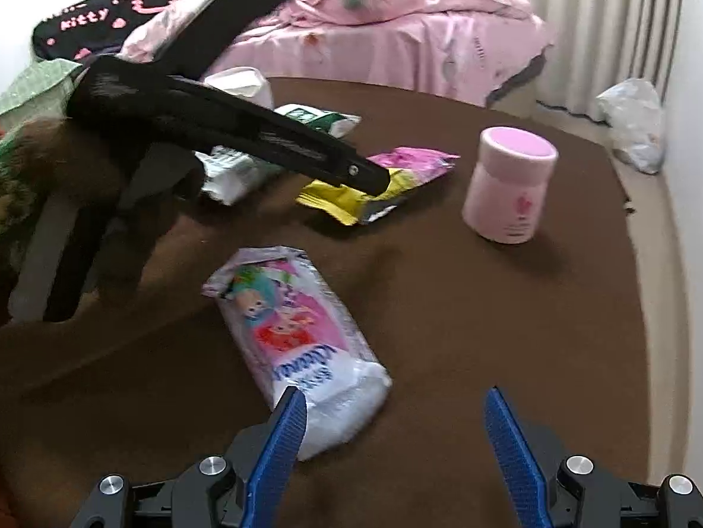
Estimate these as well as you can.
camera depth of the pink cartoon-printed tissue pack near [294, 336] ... 153 millimeters
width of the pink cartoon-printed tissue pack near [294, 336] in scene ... 53 millimeters
